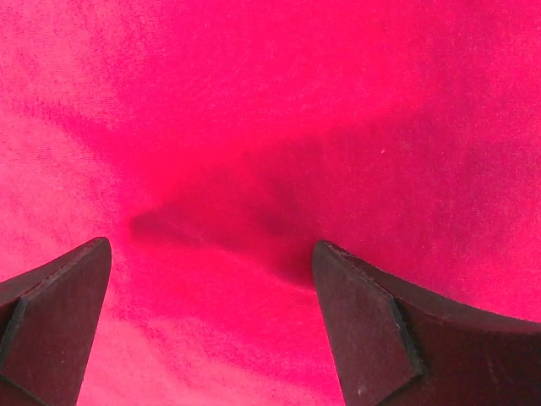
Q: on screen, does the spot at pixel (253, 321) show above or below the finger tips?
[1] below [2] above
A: 1
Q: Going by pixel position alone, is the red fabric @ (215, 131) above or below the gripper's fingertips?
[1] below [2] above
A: 2
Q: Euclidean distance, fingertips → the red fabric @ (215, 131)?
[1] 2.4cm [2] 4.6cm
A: 2
